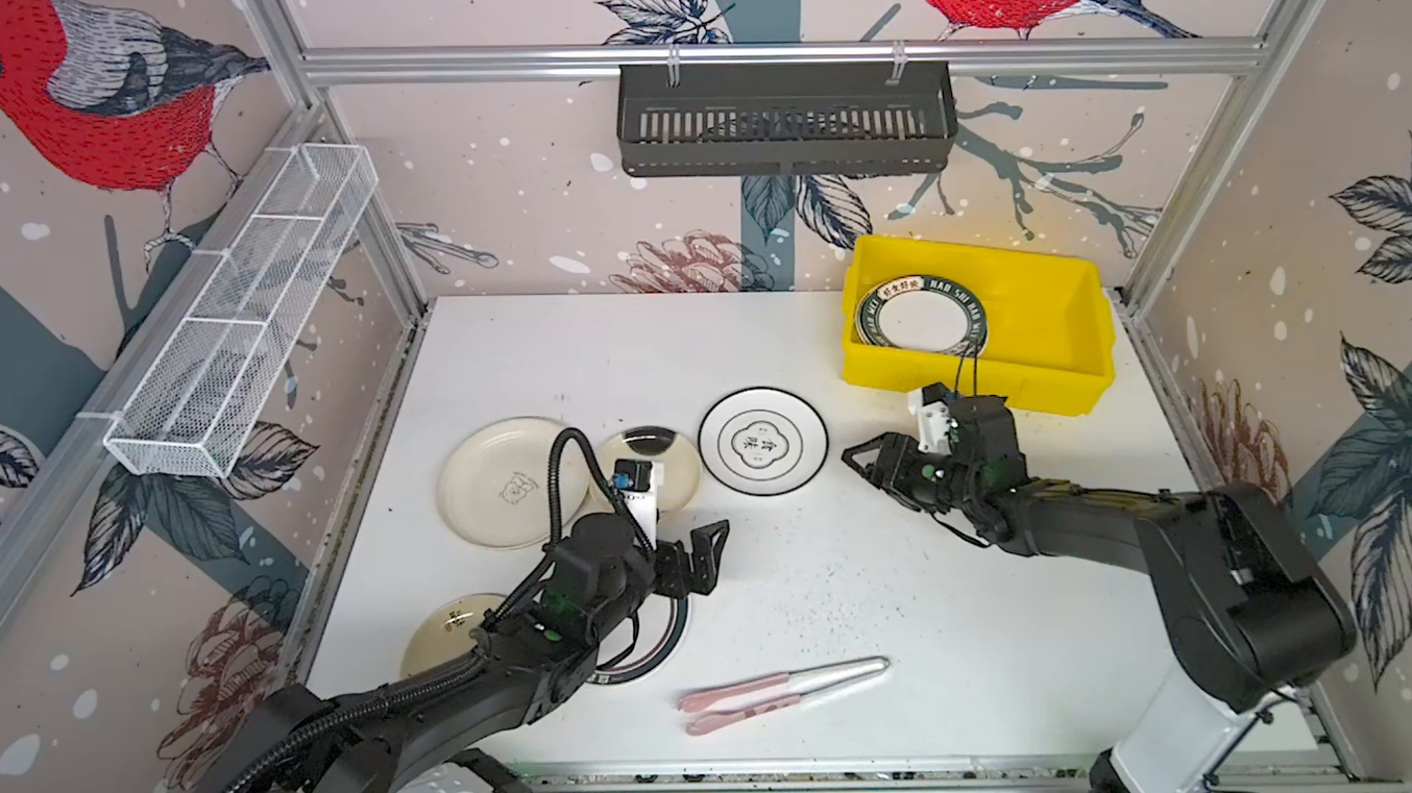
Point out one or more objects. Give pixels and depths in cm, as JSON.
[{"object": "aluminium frame top bar", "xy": [1179, 58], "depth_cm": 96.5}, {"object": "black hanging wire basket", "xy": [778, 126], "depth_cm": 108.5}, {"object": "white wire mesh basket", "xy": [315, 190], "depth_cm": 94.7}, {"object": "pink white utensil", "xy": [691, 698], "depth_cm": 81.9}]
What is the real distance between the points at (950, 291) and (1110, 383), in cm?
27.7
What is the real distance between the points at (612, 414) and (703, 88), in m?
0.466
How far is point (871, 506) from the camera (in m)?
1.003
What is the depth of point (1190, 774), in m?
0.589
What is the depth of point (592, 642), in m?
0.670
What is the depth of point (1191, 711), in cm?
55.2
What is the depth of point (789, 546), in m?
0.965
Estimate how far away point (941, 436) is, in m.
0.882
